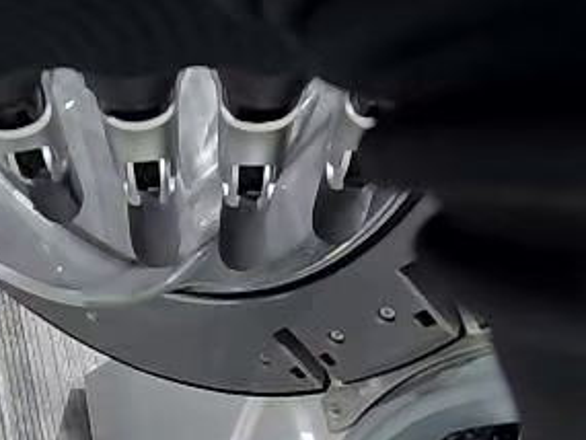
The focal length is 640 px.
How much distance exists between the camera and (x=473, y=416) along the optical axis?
1.206ft

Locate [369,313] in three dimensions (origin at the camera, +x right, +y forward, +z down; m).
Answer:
(0.039, 0.335, 0.049)

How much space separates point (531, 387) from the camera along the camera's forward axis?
0.081 meters

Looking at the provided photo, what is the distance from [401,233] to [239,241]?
0.442 ft

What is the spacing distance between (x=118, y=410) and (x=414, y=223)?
17.08 inches

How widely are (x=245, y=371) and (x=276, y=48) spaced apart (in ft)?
1.083

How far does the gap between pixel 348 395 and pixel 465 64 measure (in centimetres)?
35.5

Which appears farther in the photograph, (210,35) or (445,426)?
(445,426)

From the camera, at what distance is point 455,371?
1.146ft

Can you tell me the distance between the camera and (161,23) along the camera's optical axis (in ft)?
0.265

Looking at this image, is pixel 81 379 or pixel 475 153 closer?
pixel 475 153

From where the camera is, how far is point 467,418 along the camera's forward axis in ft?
1.217

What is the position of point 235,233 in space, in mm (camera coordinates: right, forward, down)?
(-16, 181, 4)

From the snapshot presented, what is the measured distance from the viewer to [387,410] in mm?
382

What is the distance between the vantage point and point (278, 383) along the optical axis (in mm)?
383

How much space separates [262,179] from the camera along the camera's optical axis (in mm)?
160

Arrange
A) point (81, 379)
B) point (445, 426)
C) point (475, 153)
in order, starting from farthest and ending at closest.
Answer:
point (81, 379), point (445, 426), point (475, 153)

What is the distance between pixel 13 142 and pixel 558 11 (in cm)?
10.9

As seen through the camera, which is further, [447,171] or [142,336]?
[142,336]

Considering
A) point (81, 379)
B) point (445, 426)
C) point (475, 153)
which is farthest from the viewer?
point (81, 379)

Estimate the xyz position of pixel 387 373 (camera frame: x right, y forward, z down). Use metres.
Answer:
(0.056, 0.378, 0.090)

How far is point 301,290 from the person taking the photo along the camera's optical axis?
347mm
